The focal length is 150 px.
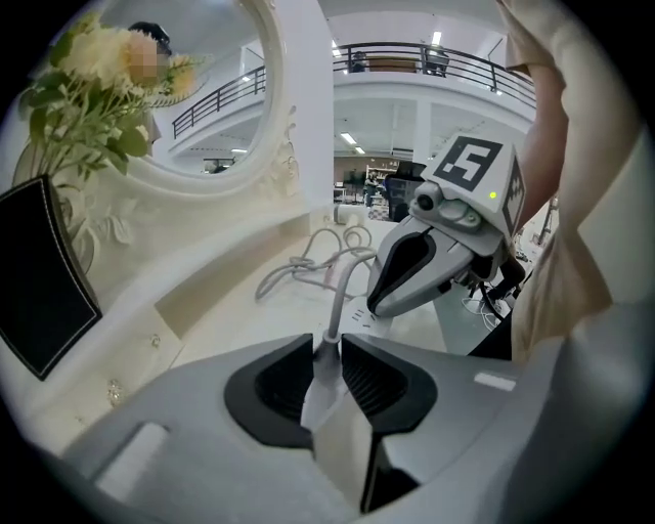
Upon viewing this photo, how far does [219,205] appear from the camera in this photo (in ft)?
0.84

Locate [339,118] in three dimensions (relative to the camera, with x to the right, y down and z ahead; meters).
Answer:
(0.282, -3.546, 3.072)

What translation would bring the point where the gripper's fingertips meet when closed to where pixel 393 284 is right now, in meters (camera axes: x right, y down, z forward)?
(0.055, -0.030, 0.032)

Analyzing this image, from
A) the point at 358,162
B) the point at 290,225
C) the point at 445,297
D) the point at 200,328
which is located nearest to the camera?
the point at 200,328

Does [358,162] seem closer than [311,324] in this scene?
No

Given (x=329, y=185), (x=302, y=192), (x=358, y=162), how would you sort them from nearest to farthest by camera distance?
(x=302, y=192)
(x=329, y=185)
(x=358, y=162)

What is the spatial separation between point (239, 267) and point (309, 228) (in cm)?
23.8

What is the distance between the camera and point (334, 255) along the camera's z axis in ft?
1.08

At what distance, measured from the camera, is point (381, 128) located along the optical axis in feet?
10.89

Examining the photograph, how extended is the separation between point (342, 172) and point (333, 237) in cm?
502.2

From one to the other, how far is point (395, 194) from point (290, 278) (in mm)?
1505

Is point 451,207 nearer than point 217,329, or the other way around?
point 451,207

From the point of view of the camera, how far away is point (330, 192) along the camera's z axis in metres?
0.99

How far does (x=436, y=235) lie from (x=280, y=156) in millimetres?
470

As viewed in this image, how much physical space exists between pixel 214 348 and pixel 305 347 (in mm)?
145

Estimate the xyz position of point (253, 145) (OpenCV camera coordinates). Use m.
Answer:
(-0.200, -0.304, 0.335)

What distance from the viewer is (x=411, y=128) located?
2.90 meters

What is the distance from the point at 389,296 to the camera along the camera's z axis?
13.8 centimetres

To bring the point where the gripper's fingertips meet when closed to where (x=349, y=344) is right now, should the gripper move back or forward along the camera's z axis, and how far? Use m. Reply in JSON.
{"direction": "back", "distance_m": 0.019}

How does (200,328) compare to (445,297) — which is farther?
(445,297)

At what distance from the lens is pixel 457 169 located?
4.16 inches

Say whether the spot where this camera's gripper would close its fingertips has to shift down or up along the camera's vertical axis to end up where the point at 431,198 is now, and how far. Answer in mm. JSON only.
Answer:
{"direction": "up", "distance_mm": 112}

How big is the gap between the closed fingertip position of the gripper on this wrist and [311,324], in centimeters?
8.8

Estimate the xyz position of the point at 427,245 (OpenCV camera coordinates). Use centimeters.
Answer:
(9.8, -1.4, 13.8)

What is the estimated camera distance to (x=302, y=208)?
1.247 feet

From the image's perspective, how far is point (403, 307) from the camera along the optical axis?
133 millimetres

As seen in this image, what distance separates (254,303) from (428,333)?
0.824ft
